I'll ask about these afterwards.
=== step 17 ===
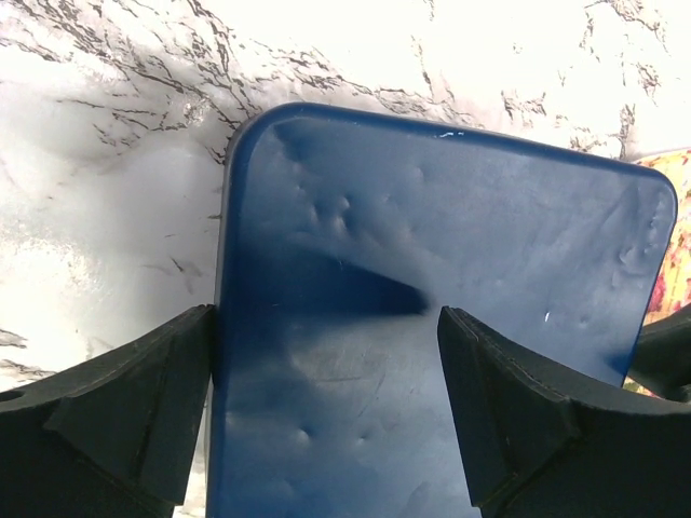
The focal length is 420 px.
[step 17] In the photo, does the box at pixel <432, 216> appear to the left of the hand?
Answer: No.
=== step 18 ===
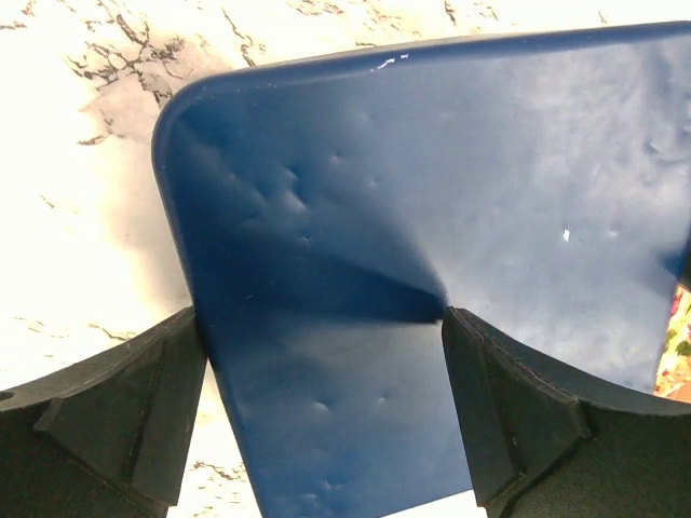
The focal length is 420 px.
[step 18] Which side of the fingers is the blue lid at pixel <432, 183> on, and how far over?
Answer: It comes to 33 mm to the right.
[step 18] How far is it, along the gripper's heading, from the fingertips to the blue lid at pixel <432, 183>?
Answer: Something like 24 mm.
